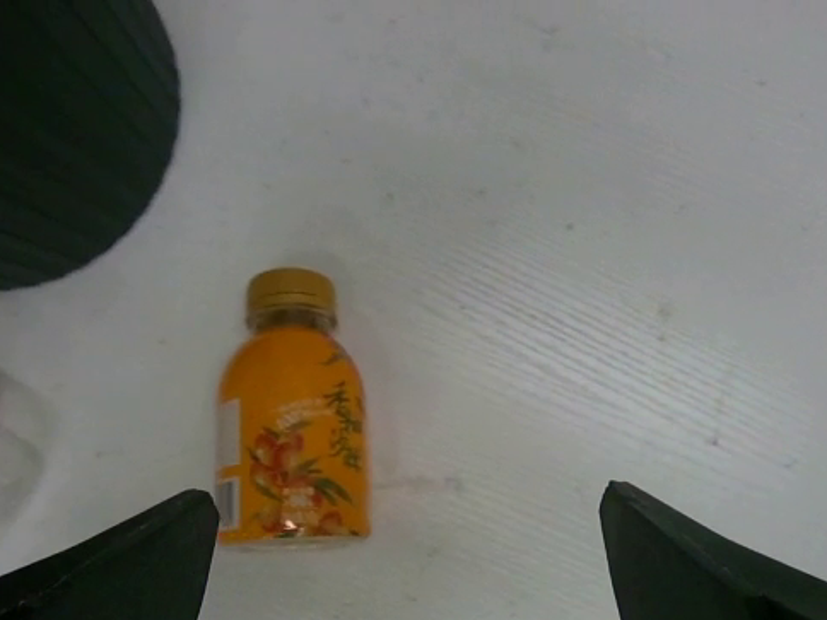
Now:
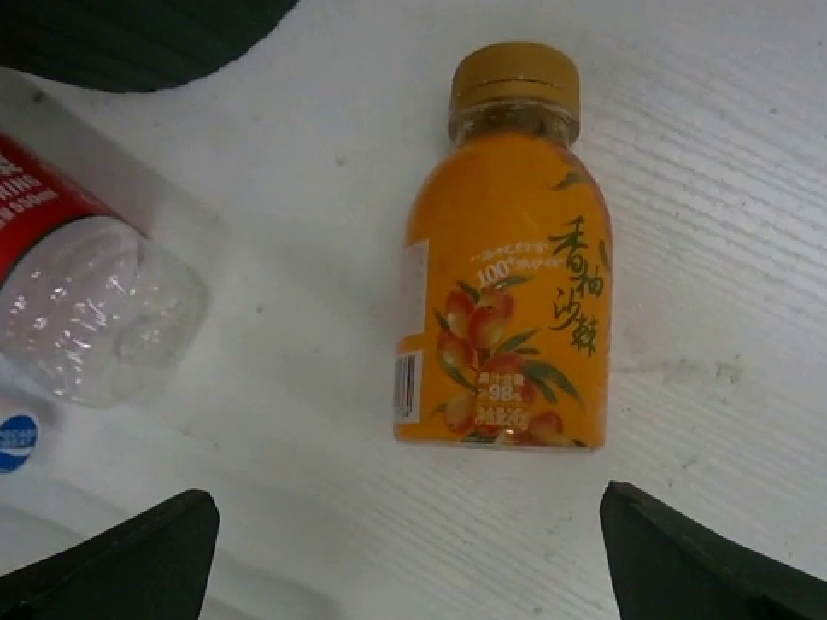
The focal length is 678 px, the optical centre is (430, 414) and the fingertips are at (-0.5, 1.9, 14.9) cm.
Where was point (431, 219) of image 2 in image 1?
[239, 384]
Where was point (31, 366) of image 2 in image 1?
out of view
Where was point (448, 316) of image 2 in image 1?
[257, 451]
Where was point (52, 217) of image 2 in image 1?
out of view
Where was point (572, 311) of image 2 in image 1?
[342, 443]
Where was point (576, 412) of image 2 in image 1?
[351, 511]
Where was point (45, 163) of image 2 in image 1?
out of view
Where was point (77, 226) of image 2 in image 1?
out of view
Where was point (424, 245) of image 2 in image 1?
[235, 402]
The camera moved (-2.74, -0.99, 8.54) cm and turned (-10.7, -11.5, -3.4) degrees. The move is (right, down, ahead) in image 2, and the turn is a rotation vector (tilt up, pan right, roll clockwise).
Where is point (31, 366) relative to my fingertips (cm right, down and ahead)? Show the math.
In image 1: out of view, so can't triangulate
Depth ≈ 22.9 cm
Right of the camera = (x - centre x) × depth / focal length = (31 - 430) × 22.9 / 678 = -13.5 cm
Down from the camera = (y - centre y) × depth / focal length = (366 - 414) × 22.9 / 678 = -1.6 cm
Offset = (right, down, depth) - fingertips = (-13.5, -1.6, 22.9) - (-0.5, 1.9, 14.9) = (-13.0, -3.5, 8.0) cm
If I closed now, would that point be between the fingertips? no
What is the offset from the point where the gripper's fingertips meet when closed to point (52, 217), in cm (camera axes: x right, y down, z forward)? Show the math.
In image 1: out of view, so can't triangulate
Depth ≈ 22.4 cm
Right of the camera ≈ -12.7 cm
Down from the camera ≈ -6.6 cm
Offset = (right, down, depth) - fingertips = (-12.7, -6.6, 22.4) - (-0.5, 1.9, 14.9) = (-12.2, -8.5, 7.5) cm
If I closed now, would that point be between the fingertips? no
